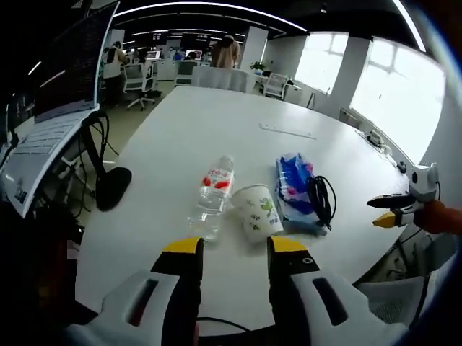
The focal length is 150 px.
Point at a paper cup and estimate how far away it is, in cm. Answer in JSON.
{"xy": [254, 205], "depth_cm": 21.4}
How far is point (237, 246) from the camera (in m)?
0.22
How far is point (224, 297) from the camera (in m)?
0.15
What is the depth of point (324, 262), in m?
0.21
